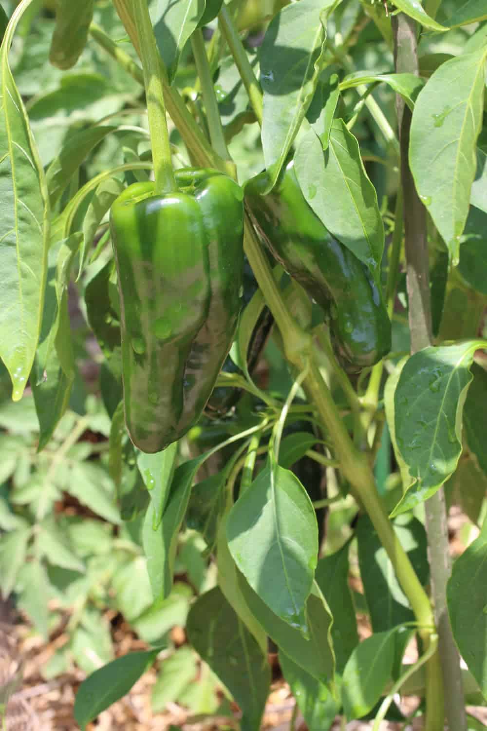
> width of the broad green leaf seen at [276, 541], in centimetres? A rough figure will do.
Something like 4 centimeters.
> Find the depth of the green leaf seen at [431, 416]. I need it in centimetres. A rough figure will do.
It's 48 centimeters away.
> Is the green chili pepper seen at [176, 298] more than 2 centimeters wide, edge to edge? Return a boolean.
true
